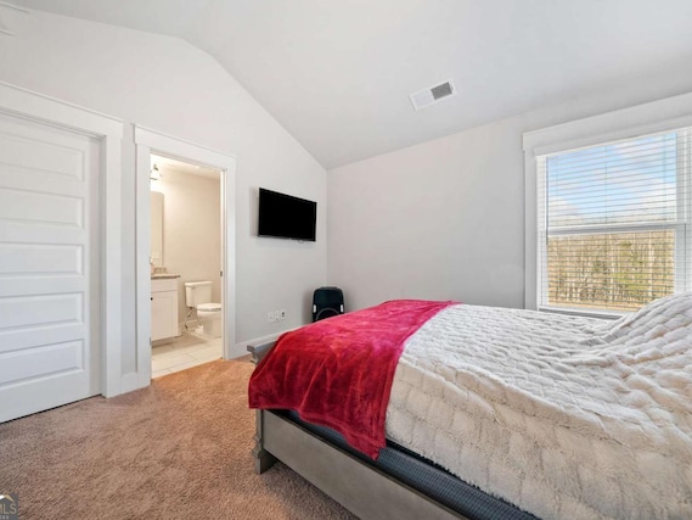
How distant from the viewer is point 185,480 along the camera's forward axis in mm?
1353

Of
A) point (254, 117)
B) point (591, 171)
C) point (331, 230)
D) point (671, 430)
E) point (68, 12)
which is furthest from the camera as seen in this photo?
point (331, 230)

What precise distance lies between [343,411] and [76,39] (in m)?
3.10

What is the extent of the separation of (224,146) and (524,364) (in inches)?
121

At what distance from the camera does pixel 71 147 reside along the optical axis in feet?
6.57

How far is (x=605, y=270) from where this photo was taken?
8.34 feet

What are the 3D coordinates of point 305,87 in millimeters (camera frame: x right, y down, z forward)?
(-438, -1808, 2946)

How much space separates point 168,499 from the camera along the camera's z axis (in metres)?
1.24

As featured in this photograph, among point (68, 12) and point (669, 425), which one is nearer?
point (669, 425)

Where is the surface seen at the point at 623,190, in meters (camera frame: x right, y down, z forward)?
(2.23, -0.56, 2.45)

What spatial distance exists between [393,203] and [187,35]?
2.65 m

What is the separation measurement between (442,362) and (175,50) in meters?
3.33

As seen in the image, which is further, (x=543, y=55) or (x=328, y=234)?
(x=328, y=234)

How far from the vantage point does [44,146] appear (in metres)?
1.89

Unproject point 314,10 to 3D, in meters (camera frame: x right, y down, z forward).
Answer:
(-0.27, -1.99, 2.25)

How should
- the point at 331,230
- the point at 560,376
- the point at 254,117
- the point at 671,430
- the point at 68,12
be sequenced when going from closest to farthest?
the point at 671,430 → the point at 560,376 → the point at 68,12 → the point at 254,117 → the point at 331,230

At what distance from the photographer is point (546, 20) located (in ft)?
6.84

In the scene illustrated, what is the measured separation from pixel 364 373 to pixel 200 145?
105 inches

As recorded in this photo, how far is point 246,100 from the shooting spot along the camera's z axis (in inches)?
122

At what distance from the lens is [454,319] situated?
1.80 m

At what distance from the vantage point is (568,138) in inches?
102

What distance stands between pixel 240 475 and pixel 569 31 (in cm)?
351

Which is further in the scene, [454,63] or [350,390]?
[454,63]
